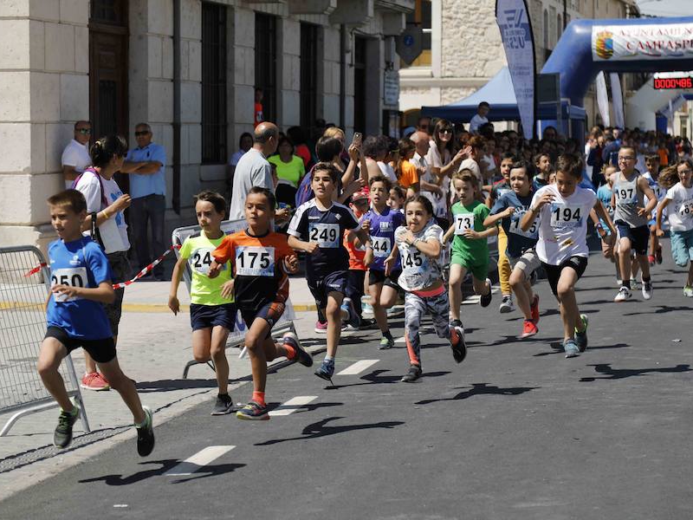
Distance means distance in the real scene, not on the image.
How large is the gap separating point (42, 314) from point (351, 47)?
63.8 feet

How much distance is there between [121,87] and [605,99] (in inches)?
1124

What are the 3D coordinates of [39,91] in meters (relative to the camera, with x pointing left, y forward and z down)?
(3.52, 15.89, -1.93)

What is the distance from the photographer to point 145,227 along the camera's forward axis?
17414 millimetres

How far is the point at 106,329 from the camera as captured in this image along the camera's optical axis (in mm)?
7539

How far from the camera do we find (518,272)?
1183 centimetres

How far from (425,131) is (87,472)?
12609mm

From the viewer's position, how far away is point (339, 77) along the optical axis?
26969mm

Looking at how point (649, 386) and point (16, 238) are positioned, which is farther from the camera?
point (16, 238)

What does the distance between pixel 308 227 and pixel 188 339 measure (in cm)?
240

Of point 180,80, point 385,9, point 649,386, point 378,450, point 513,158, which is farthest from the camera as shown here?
point 385,9

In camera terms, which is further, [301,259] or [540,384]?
[301,259]

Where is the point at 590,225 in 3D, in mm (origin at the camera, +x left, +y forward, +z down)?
(-4230, 24003, -594)

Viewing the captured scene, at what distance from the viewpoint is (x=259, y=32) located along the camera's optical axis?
2308cm

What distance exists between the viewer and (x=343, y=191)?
43.0 feet

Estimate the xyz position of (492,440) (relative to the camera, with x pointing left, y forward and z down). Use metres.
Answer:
(-0.83, 7.84, 1.02)

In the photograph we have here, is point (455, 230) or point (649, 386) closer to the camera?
point (649, 386)

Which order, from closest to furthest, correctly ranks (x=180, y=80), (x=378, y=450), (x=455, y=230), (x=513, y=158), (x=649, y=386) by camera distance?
(x=378, y=450) → (x=649, y=386) → (x=455, y=230) → (x=513, y=158) → (x=180, y=80)

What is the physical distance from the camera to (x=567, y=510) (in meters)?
6.26

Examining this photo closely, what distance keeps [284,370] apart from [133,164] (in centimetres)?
572

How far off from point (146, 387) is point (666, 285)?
332 inches

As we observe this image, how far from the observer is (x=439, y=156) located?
58.9 feet

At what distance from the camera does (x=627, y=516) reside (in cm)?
614
